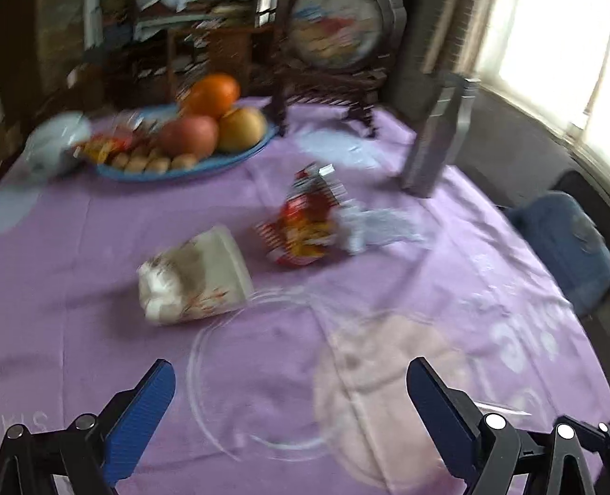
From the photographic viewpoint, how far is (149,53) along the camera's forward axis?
2.463 meters

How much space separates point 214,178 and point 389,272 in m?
0.258

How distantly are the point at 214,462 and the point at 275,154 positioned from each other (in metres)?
0.426

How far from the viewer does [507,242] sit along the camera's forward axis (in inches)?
15.30

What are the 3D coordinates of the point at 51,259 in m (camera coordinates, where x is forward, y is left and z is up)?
(0.237, 0.290, -0.004)

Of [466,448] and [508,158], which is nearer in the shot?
[466,448]

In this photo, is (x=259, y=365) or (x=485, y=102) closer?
(x=259, y=365)

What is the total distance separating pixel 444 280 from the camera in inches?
12.11

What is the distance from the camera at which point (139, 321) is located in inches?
8.41

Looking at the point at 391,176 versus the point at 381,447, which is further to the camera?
the point at 391,176

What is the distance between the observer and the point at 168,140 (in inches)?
14.07

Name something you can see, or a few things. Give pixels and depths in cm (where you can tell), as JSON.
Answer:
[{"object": "red snack wrapper", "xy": [307, 224], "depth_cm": 28.1}, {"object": "stand", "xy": [338, 21]}, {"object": "steel bottle", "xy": [436, 138], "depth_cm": 37.5}, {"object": "blue chair", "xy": [568, 252]}, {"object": "tipped paper cup", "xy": [193, 283], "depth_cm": 22.0}, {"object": "purple cloth", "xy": [56, 290], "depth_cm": 21.4}]

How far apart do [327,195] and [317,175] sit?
0.022m

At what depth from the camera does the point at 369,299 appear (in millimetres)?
272

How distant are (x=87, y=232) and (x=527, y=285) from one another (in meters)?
0.593

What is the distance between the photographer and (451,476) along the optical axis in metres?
0.155

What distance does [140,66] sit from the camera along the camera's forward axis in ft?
8.779

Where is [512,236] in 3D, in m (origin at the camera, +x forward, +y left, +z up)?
(0.404, -0.356, 0.029)
